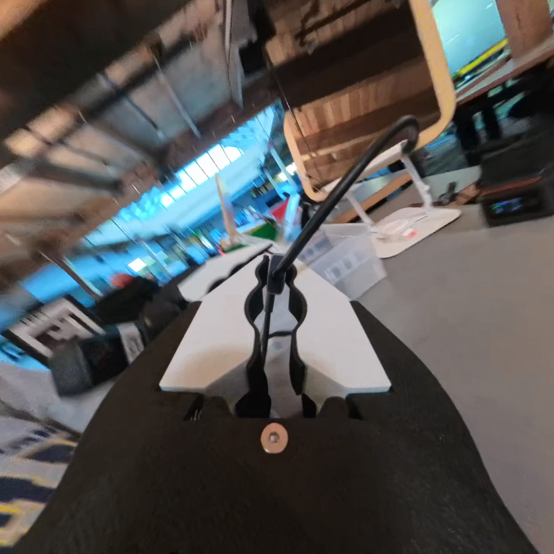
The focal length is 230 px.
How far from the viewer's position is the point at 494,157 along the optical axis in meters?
0.34

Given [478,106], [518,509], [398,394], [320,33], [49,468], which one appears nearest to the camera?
[398,394]

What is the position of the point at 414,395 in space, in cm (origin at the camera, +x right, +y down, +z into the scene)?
(3.7, 3.2, 6.2)

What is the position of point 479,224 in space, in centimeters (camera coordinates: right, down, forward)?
(32.9, -8.5, 37.7)

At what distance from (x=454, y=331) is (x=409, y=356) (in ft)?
0.76

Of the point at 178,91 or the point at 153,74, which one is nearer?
the point at 153,74

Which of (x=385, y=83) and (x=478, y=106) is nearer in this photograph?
(x=385, y=83)

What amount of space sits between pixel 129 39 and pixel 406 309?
9.788 feet

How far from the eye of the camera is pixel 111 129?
12.699 ft

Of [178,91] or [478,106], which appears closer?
[478,106]

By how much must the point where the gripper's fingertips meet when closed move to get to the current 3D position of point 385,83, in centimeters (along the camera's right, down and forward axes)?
(19.0, -32.5, 25.3)

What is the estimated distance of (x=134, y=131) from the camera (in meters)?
4.30

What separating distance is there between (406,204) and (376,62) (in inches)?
13.83

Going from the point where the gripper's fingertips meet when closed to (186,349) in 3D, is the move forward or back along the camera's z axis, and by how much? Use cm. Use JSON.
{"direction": "back", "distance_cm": 7.8}

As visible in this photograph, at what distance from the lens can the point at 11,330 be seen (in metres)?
0.77

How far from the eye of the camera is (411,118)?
0.11m

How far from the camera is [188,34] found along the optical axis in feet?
9.24

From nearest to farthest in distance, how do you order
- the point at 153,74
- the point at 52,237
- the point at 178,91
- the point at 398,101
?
the point at 398,101, the point at 153,74, the point at 178,91, the point at 52,237

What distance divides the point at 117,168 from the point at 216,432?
6.28m

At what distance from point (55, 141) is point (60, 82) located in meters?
1.47

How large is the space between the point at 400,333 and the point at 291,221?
0.63 meters

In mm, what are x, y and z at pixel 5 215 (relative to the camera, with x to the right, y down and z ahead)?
(-4417, -999, 3787)

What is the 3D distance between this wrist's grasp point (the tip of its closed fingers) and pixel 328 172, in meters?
0.48

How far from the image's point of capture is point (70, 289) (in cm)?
495.3

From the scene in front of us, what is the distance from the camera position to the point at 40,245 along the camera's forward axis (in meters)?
4.83

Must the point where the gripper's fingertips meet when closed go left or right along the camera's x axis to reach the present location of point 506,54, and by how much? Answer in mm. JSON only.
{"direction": "right", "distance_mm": 1971}

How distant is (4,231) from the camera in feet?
13.04
